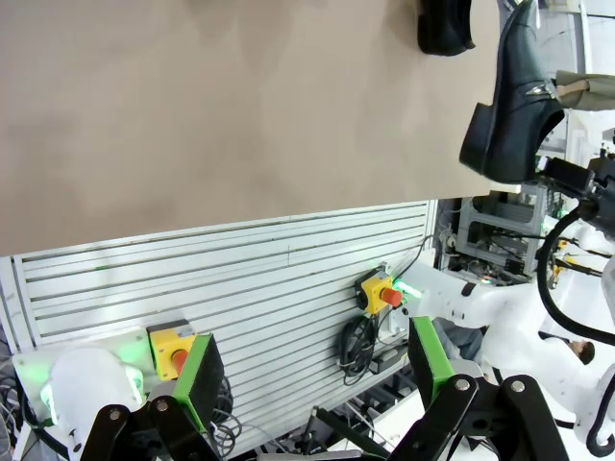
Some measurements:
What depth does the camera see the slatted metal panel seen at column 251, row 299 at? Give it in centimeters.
64.8 cm
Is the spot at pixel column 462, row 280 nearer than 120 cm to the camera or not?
yes
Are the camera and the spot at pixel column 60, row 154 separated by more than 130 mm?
yes
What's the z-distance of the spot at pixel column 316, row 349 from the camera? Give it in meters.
0.803 m
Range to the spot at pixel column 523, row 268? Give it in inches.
88.8 in
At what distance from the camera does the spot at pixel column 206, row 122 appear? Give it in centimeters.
36.9 cm
